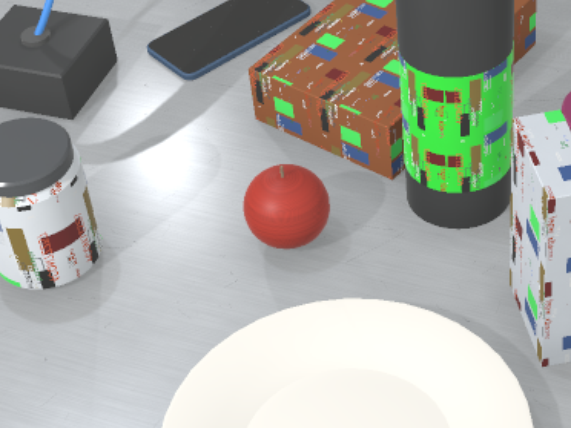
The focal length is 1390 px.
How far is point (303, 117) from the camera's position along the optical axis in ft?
3.97

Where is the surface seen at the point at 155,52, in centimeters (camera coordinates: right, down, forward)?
(-12.4, -15.4, 133.8)

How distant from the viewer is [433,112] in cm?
105.4

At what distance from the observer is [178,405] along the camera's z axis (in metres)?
1.00

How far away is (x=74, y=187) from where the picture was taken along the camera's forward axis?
108.1cm

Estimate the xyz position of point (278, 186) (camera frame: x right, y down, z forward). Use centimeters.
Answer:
(-0.5, -2.2, 109.5)

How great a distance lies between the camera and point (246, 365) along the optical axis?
3.371 ft

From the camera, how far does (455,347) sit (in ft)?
3.33

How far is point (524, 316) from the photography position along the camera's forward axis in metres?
1.04

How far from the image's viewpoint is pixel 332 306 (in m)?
1.05

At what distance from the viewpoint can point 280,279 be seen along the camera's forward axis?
1.11 meters

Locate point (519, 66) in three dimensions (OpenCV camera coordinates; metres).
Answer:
(0.216, -0.136, 1.279)
